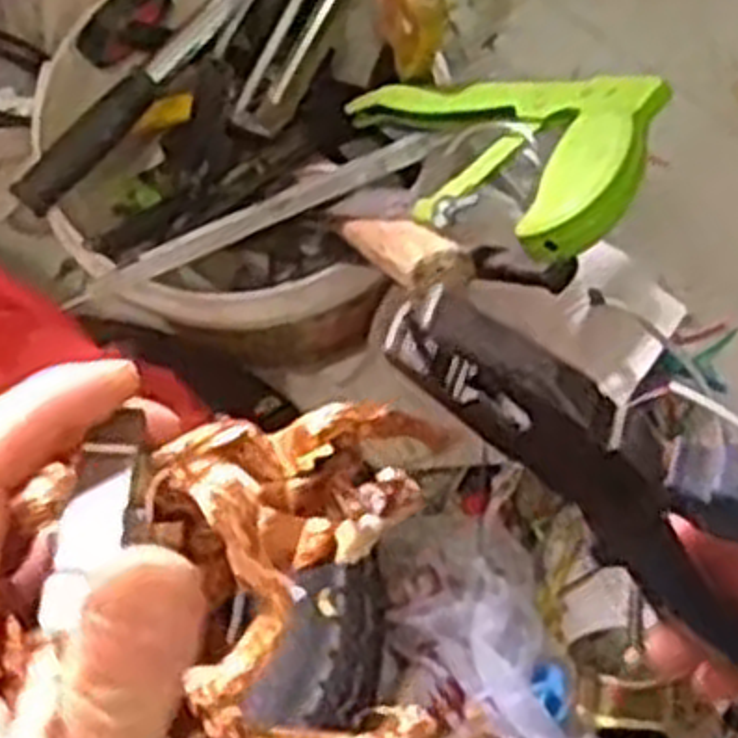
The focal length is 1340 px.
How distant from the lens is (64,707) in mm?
266

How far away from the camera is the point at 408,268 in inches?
22.52

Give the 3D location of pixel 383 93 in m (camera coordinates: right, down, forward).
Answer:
(0.009, -0.156, 0.750)

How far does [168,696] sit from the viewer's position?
265mm

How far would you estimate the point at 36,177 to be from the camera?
737 millimetres

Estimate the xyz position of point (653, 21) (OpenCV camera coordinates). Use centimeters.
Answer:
(19.6, -24.0, 89.4)

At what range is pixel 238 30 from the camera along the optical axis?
2.499ft

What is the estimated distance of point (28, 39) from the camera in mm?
860

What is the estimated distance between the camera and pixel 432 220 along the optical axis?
1.951 ft

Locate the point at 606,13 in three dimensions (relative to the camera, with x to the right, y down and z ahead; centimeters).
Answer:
(16.5, -24.7, 90.2)

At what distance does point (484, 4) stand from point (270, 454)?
0.66 m

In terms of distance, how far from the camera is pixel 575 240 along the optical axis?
0.53m

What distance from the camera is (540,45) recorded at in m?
0.90
